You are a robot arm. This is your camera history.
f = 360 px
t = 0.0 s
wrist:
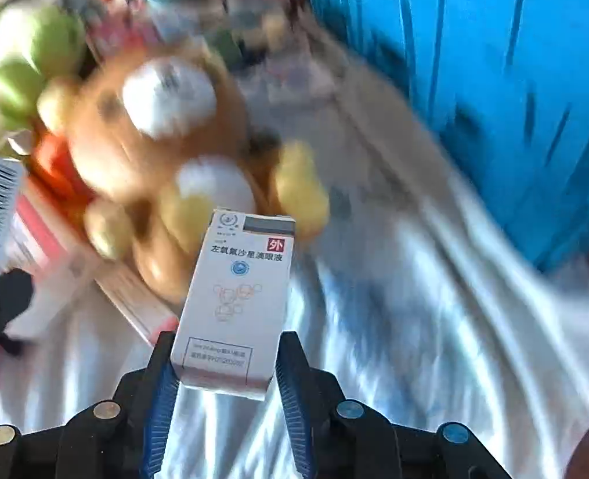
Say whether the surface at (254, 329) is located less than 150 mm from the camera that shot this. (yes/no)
yes

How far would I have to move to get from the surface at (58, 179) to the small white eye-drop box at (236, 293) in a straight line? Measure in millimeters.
197 mm

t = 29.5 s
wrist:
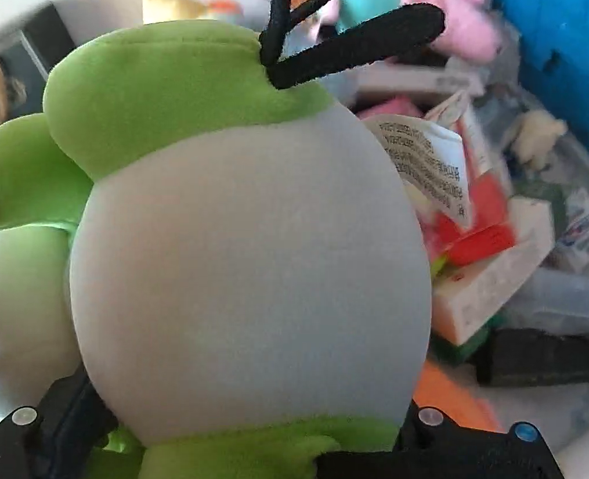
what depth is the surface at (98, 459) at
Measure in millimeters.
71 mm

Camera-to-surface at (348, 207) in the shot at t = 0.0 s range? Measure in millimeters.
287 mm

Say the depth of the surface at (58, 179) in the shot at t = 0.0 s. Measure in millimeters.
219 mm

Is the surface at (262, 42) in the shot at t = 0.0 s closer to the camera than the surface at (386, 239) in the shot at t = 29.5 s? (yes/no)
no

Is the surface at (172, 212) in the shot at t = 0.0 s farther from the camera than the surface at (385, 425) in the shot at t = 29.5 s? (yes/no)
yes

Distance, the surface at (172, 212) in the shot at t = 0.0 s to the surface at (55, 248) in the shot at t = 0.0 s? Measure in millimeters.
97 mm

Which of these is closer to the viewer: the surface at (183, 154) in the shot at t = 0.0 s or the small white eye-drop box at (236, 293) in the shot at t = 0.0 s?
the small white eye-drop box at (236, 293) in the shot at t = 0.0 s

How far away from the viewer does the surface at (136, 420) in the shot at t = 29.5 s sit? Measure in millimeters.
70 mm

